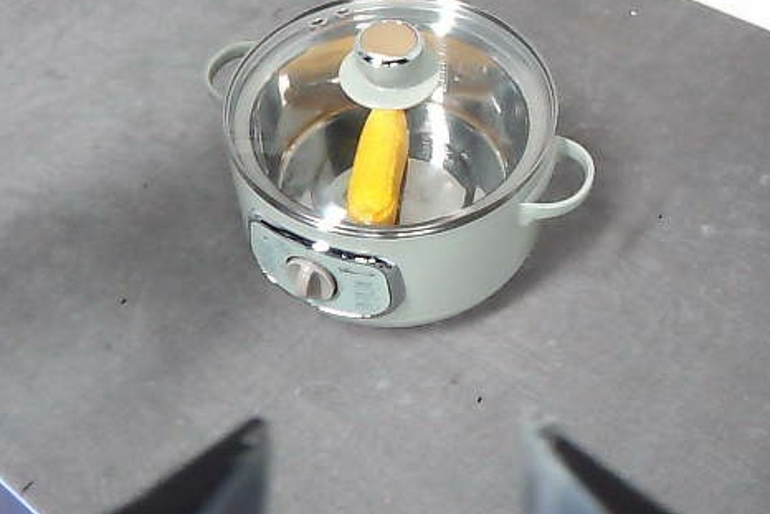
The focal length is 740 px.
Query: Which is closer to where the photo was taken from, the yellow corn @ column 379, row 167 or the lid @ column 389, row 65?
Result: In the depth comparison of the yellow corn @ column 379, row 167 and the lid @ column 389, row 65, the closer one is the lid.
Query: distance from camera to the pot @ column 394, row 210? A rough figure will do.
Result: Measured from the camera, the pot @ column 394, row 210 is 22in away.
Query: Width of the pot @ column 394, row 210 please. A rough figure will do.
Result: The real width of the pot @ column 394, row 210 is roughly 9in.
